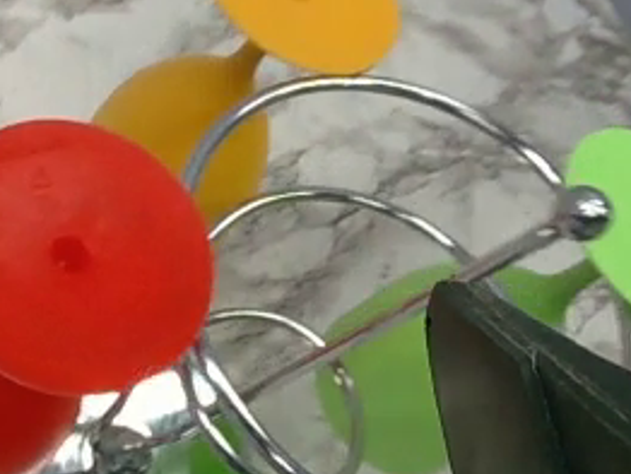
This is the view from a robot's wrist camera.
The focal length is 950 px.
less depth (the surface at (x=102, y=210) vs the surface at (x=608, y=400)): the surface at (x=608, y=400)
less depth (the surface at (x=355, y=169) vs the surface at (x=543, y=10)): the surface at (x=355, y=169)
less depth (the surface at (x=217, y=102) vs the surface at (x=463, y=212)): the surface at (x=217, y=102)
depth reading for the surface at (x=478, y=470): 131 millimeters
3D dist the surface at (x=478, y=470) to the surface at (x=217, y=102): 249 millimeters
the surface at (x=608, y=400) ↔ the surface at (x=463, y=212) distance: 569 millimeters
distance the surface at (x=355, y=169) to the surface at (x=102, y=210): 397 millimeters
